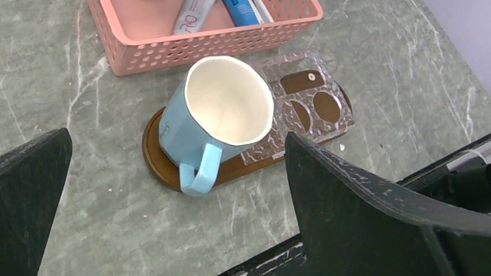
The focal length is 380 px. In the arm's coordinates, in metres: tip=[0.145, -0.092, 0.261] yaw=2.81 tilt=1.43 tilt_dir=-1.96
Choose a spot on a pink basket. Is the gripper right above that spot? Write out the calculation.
Pink basket: at (134, 14)
Spot straight below the gripper: (85, 238)
Error right in the image ≈ 0.020 m
Error up in the image ≈ 0.279 m
Image right, in the arm's axes = (cos(yaw), sin(yaw)) = (cos(2.81), sin(2.81)) = (-0.946, 0.326)
Image up, in the arm's axes = (-sin(yaw), cos(yaw)) = (-0.326, -0.946)
Move = error right × image right + error up × image up = 0.020 × (-0.946, 0.326) + 0.279 × (-0.326, -0.946) = (-0.110, -0.257) m
Target = tip + move = (0.145, -0.092) + (-0.110, -0.257) = (0.035, -0.349) m
Distance to move = √((-0.110)² + (-0.257)²) = 0.280 m
Lined up (within 0.02 m)? 0.280 ≥ 0.02, so no
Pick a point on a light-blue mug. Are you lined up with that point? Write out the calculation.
Light-blue mug: at (219, 110)
Spot straight below the gripper: (85, 238)
Error right in the image ≈ 0.097 m
Error up in the image ≈ 0.111 m
Image right, in the arm's axes = (cos(yaw), sin(yaw)) = (cos(2.81), sin(2.81)) = (-0.946, 0.326)
Image up, in the arm's axes = (-sin(yaw), cos(yaw)) = (-0.326, -0.946)
Move = error right × image right + error up × image up = 0.097 × (-0.946, 0.326) + 0.111 × (-0.326, -0.946) = (-0.128, -0.073) m
Target = tip + move = (0.145, -0.092) + (-0.128, -0.073) = (0.017, -0.165) m
Distance to move = √((-0.128)² + (-0.073)²) = 0.147 m
Lined up (within 0.02 m)? 0.147 ≥ 0.02, so no
